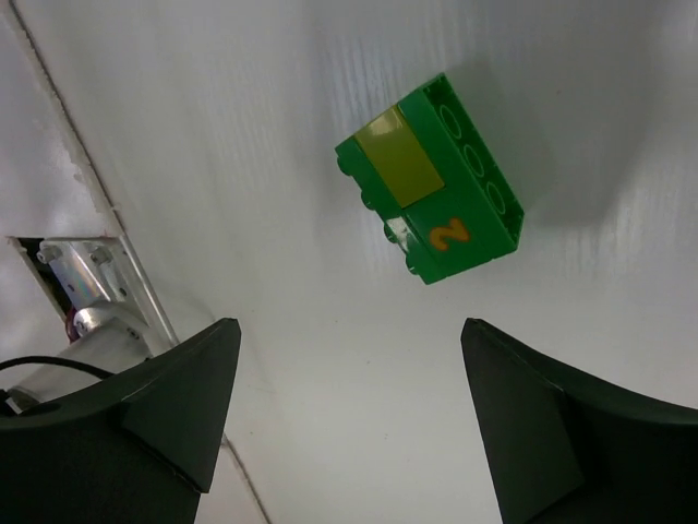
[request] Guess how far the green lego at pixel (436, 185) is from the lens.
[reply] About 14.6 centimeters from the camera.
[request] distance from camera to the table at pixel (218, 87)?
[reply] It's about 19.6 centimeters away.
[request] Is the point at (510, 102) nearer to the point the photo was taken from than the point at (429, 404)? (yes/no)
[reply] yes
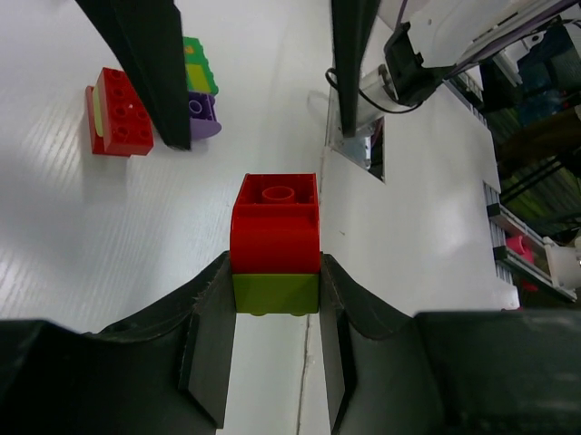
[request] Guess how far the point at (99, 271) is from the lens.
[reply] About 27.8 centimeters from the camera.
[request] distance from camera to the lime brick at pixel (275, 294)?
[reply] It's about 13.2 centimeters away.
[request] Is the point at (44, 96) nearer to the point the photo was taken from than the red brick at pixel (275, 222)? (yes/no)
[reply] no
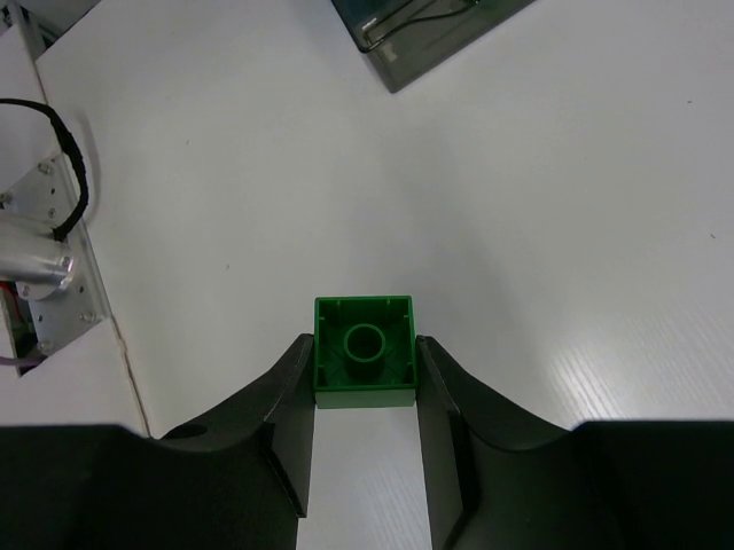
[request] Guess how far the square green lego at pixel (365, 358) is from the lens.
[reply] About 14.8 centimeters from the camera.
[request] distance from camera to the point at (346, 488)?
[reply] It's about 33.2 centimeters away.
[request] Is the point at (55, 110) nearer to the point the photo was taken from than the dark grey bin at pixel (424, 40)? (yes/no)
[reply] no
